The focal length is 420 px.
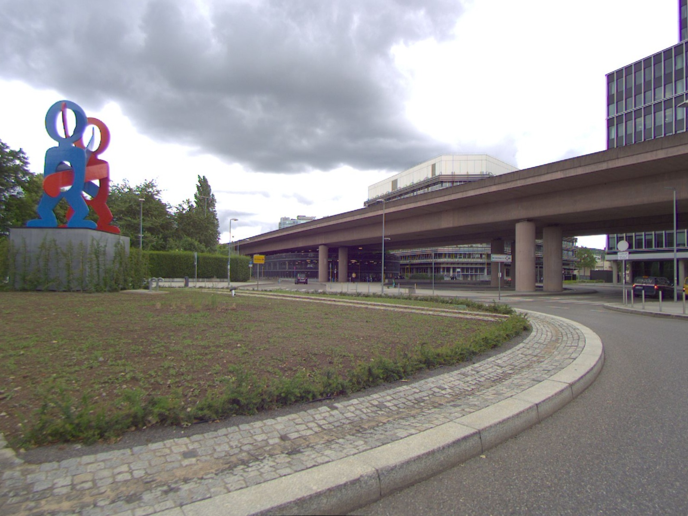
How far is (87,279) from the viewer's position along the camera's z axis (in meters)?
14.9

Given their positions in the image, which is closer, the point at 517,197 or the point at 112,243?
the point at 112,243

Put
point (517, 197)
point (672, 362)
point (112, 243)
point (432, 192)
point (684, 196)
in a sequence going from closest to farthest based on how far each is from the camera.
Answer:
point (672, 362) < point (112, 243) < point (684, 196) < point (517, 197) < point (432, 192)

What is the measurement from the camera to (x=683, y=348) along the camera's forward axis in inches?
351

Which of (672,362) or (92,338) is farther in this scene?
(672,362)

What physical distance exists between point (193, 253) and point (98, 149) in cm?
4270

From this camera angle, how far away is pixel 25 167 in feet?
146

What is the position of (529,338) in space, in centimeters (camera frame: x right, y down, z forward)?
(360, 151, 845)

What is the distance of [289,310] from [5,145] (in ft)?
165

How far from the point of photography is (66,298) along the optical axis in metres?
12.0

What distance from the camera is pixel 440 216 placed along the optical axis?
191ft

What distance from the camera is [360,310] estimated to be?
12131 millimetres

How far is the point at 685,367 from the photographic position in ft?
23.2

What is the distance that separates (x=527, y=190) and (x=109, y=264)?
4301 centimetres

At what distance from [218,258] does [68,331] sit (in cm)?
5722

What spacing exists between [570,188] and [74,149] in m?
42.5

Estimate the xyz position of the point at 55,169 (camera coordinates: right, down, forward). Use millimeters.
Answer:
(-11801, -3483, 16741)

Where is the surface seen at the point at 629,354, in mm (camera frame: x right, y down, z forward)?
(5130, 1683, 7904)

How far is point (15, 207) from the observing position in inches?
1671

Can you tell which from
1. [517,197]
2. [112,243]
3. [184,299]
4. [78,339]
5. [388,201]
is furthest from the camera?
[388,201]

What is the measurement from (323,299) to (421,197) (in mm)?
42252

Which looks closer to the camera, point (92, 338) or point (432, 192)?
point (92, 338)

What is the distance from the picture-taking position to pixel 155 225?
200 ft
